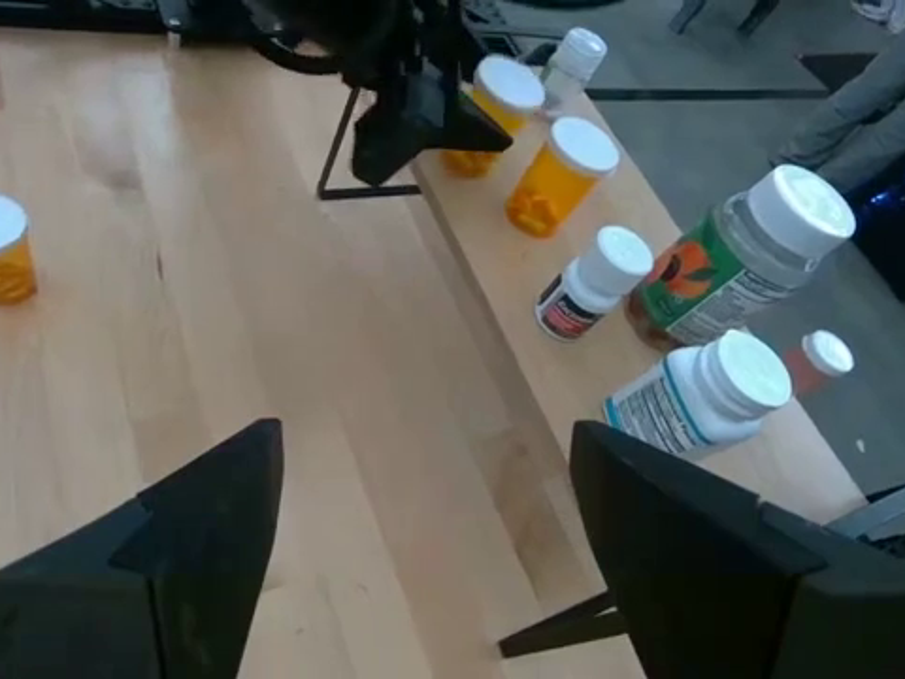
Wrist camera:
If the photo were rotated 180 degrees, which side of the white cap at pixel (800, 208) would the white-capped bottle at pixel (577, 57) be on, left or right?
right
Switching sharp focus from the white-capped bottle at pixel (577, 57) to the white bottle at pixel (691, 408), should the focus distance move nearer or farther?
nearer
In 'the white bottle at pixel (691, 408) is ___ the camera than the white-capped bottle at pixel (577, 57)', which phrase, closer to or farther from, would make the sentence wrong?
farther from
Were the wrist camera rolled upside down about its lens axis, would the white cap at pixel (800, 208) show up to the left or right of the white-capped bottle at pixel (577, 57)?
left
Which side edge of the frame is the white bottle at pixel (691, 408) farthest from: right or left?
left
